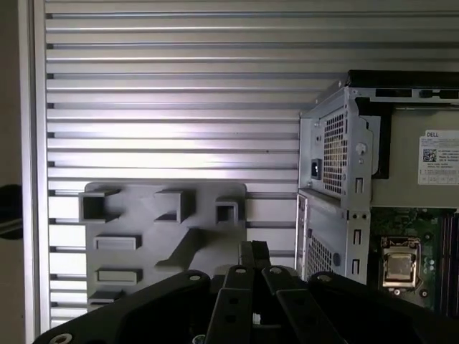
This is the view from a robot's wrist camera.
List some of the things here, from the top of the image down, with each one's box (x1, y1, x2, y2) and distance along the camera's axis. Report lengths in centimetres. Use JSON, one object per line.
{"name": "green computer motherboard", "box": [369, 208, 451, 310], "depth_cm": 36.1}
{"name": "computer processor", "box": [381, 236, 421, 290], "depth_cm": 35.8}

